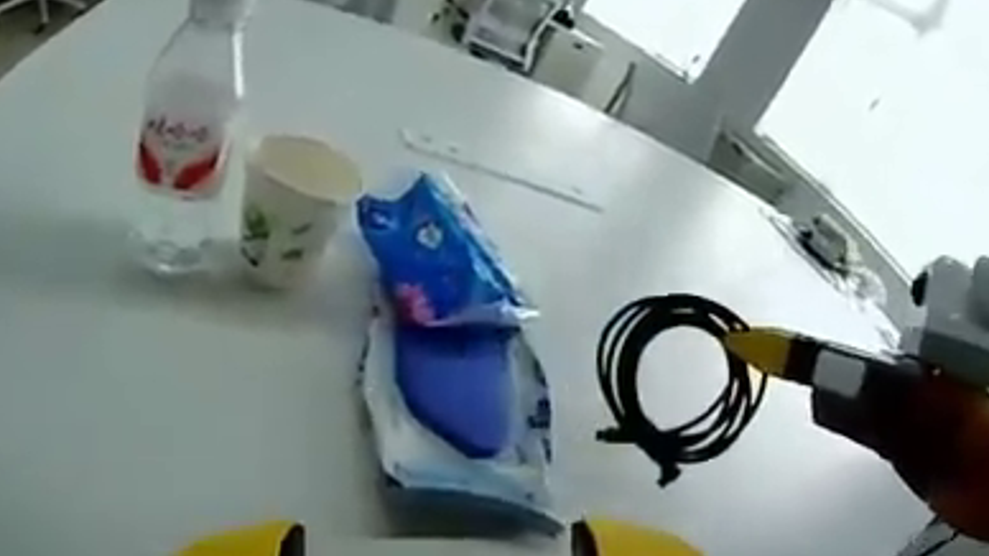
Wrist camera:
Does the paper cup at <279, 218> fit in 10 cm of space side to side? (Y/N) Y.
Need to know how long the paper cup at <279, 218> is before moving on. Probably 9.0 cm.
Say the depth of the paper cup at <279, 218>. I'd estimate 29.0 cm.
